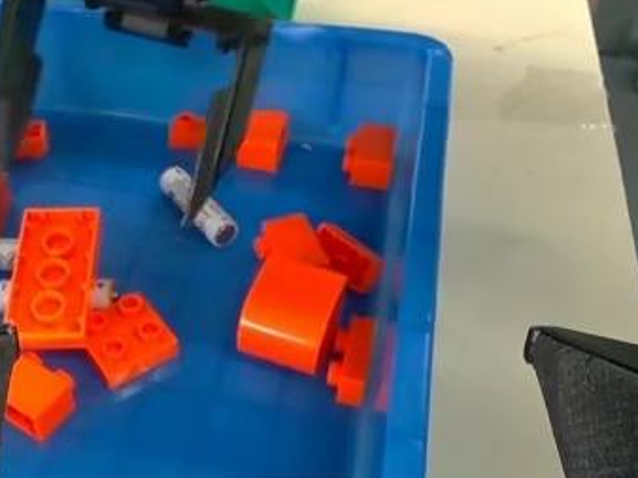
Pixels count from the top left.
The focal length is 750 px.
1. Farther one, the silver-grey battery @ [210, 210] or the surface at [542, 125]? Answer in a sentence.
Of the silver-grey battery @ [210, 210] and the surface at [542, 125], the one farther from the camera is the surface at [542, 125].
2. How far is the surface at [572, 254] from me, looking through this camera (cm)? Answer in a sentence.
The distance from the camera to the surface at [572, 254] comes out to 33.7 centimetres.
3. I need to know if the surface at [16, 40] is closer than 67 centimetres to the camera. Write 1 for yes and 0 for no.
1
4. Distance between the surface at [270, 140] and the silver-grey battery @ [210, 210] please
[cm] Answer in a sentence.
As the crow flies, the surface at [270, 140] to the silver-grey battery @ [210, 210] is 5.3 centimetres.
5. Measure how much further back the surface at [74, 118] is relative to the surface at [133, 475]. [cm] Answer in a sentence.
Taking the surface at [133, 475] as the reference, the surface at [74, 118] is farther away by 13.6 centimetres.
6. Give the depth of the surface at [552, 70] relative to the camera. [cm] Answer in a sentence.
In this image, the depth of the surface at [552, 70] is roughly 46.3 centimetres.
